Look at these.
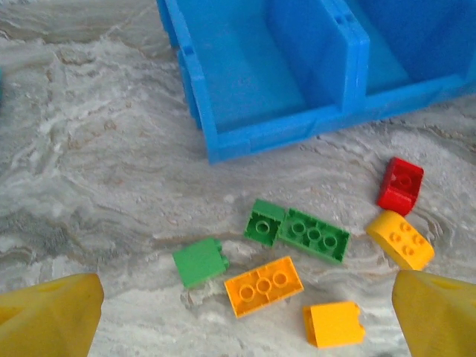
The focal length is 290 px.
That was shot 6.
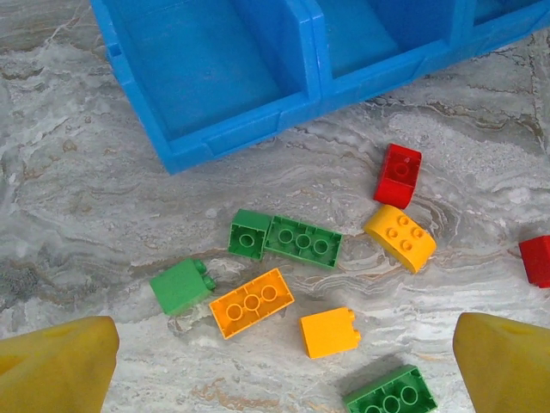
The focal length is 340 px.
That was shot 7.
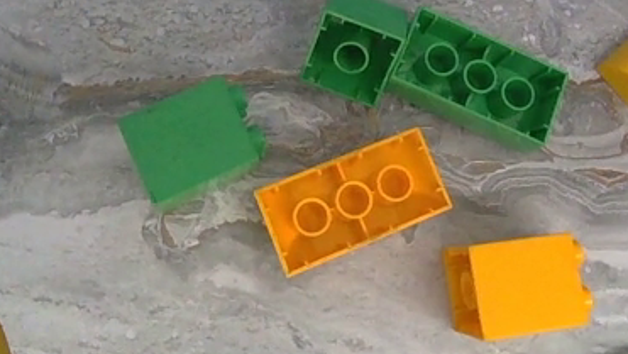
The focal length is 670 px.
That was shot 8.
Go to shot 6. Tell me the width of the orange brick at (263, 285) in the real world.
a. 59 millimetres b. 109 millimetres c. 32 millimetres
c
